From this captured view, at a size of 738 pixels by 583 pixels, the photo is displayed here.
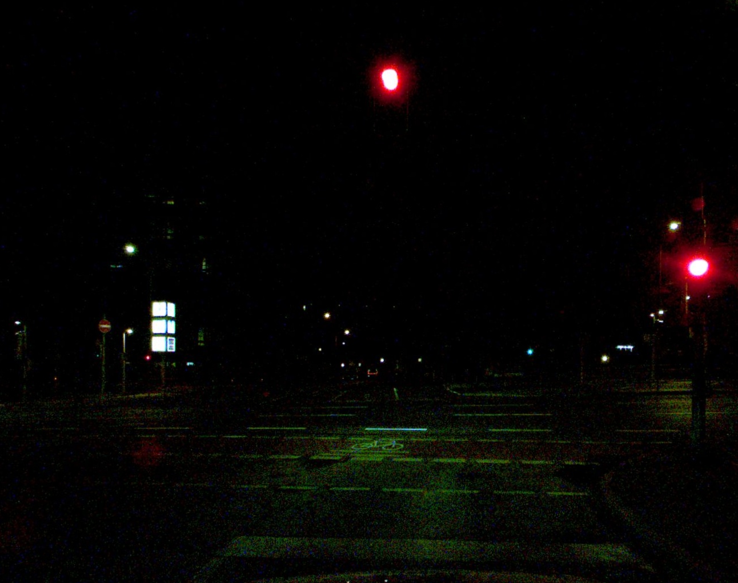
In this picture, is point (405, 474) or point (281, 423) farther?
point (281, 423)

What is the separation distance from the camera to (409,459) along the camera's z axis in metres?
8.84

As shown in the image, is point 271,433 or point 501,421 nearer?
point 271,433

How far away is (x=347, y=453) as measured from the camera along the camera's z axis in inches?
377

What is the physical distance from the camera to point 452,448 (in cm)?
1008

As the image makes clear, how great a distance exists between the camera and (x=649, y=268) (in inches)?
1866

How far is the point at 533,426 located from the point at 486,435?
2055 millimetres

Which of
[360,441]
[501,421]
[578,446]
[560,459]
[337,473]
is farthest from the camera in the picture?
[501,421]

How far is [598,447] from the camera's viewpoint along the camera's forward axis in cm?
994

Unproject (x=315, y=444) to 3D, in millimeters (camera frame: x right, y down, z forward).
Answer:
(-1029, 2939, 10588)

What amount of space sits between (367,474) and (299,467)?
3.99ft

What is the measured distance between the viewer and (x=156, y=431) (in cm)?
1358

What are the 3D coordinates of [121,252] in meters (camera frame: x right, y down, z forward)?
(-26.62, -3.87, 63.27)

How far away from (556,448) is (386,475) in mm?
3921

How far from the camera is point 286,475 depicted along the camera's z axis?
7653 millimetres

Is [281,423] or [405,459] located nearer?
[405,459]

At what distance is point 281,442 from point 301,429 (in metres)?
2.27

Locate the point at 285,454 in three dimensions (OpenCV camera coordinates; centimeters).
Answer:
(-143, 278, 943)

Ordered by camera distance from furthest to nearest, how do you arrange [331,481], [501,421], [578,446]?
[501,421]
[578,446]
[331,481]

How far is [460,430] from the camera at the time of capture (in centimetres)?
1261

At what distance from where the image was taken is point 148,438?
39.1ft

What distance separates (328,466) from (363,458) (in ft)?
2.81

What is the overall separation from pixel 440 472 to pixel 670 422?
29.3ft
